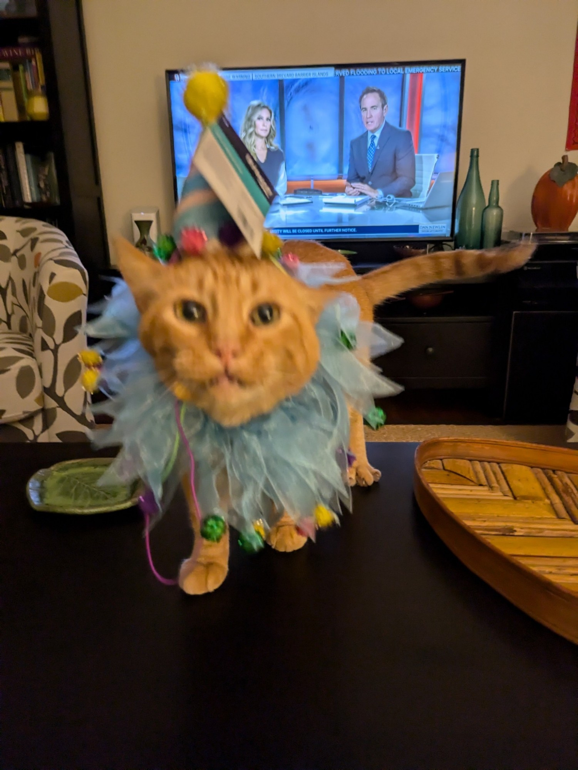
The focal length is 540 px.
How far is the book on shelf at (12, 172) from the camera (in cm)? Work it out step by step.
Edge pixels: (7, 143), (12, 207)
Real span ~ 26.0 cm
Span in the image = sqrt((12 - 7)**2 + (207 - 143)**2) = 64 px
Depth = focal length * real span / span in the image = 540 * 26.0 / 64 = 219.4 cm
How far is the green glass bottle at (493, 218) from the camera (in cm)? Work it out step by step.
Edge pixels: (494, 179), (490, 248)
Real span ~ 26.1 cm
Span in the image = sqrt((494 - 490)**2 + (248 - 179)**2) = 69 px
Depth = focal length * real span / span in the image = 540 * 26.1 / 69 = 204.3 cm
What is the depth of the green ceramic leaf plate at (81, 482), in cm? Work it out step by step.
Edge pixels: (26, 492), (140, 484)
Real span ~ 14.6 cm
Span in the image = sqrt((140 - 26)**2 + (492 - 484)**2) = 114 px
Depth = focal length * real span / span in the image = 540 * 14.6 / 114 = 69.2 cm
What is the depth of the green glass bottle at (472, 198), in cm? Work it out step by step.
Edge pixels: (478, 148), (465, 249)
Real span ~ 39.5 cm
Span in the image = sqrt((478 - 465)**2 + (249 - 148)**2) = 102 px
Depth = focal length * real span / span in the image = 540 * 39.5 / 102 = 209.1 cm
